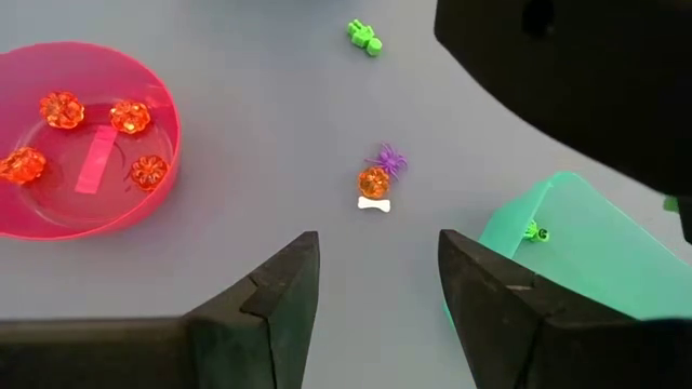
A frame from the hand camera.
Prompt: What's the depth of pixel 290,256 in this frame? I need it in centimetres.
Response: Approximately 8.8 centimetres.

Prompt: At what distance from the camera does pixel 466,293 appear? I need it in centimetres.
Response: About 8.6 centimetres from the camera.

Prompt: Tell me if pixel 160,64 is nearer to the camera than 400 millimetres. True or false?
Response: True.

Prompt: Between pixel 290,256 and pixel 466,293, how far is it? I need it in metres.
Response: About 0.044 metres.

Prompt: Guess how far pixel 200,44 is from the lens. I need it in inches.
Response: Pixel 200,44 sits about 11.0 inches away.

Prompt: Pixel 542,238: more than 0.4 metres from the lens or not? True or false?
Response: False.

